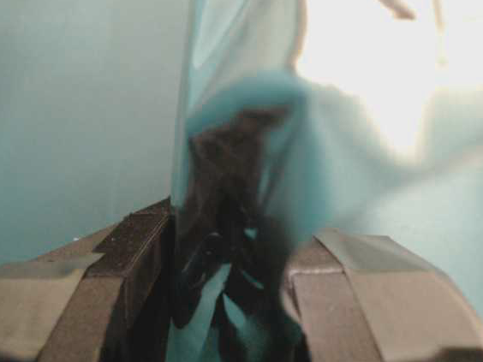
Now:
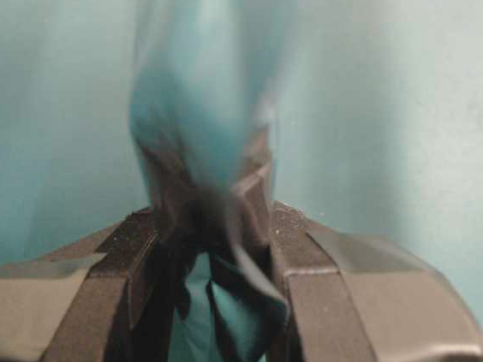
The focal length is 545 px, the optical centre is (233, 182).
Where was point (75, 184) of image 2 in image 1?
[78, 182]
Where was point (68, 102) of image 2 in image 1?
[79, 100]
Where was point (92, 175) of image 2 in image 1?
[96, 176]
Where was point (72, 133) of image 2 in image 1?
[79, 131]
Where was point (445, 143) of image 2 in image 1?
[440, 187]
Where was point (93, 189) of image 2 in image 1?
[96, 189]
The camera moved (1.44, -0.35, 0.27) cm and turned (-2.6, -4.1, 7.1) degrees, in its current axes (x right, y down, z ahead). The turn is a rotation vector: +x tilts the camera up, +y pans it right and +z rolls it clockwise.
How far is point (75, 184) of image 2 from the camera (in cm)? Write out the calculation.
Same point in image 1: (78, 182)
Lens distortion: small
With the camera's turn undone = (78, 182) rotated by (2.6, 4.1, -7.1) degrees = (119, 174)
Shift in x = 119 - 75 = 44 px
Pixels from centre = 119 - 233 = -114 px
Depth = (focal length * move right - pixels from centre * move ahead) / shift = (545 * 1.44 - (-114) * 0.27) / 44 = (784.8 - (-30.78)) / 44 = 815.58 / 44 = 18.5 cm
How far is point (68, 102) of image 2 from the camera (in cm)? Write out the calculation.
Same point in image 1: (79, 100)
Lens distortion: small
With the camera's turn undone = (79, 100) rotated by (2.6, 4.1, -7.1) degrees = (109, 93)
Shift in x = 109 - 68 = 41 px
Pixels from centre = 109 - 233 = -124 px
Depth = (focal length * move right - pixels from centre * move ahead) / shift = (545 * 1.44 - (-124) * 0.27) / 41 = (784.8 - (-33.48)) / 41 = 818.28 / 41 = 20.0 cm
